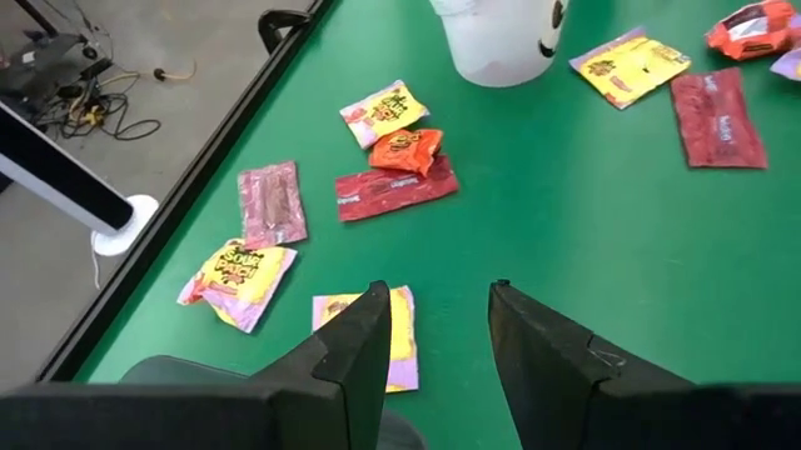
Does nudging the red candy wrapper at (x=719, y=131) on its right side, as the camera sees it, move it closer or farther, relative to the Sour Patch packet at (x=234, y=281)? Closer
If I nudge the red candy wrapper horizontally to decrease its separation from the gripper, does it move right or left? Left
